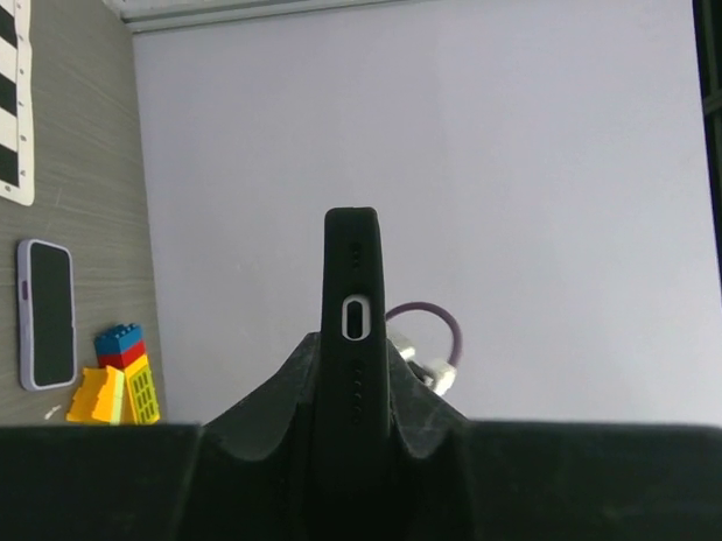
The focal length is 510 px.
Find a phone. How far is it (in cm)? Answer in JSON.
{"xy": [46, 297], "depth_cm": 51.8}
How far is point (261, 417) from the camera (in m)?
0.08
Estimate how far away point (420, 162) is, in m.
0.84
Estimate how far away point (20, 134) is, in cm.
51.8
